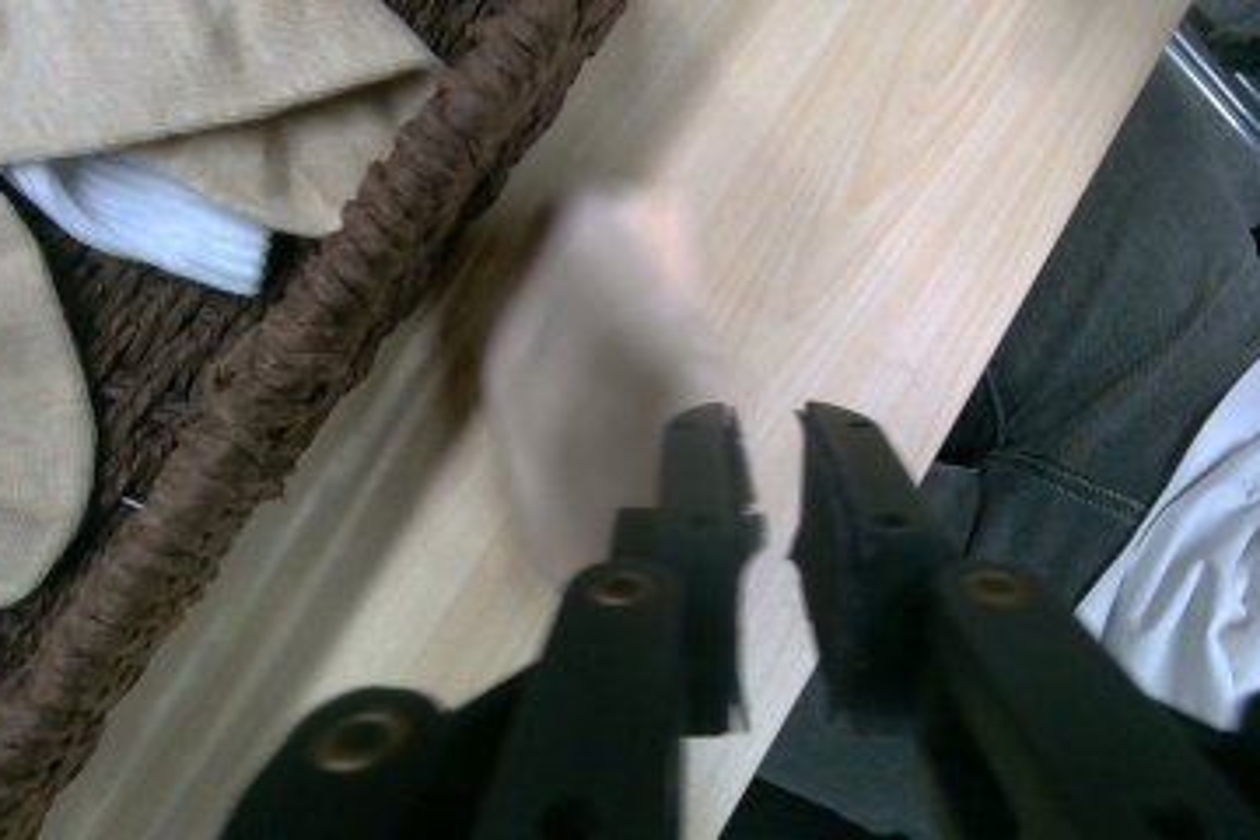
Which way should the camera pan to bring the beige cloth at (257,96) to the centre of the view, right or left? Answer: left
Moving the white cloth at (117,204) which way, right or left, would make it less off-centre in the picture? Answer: right
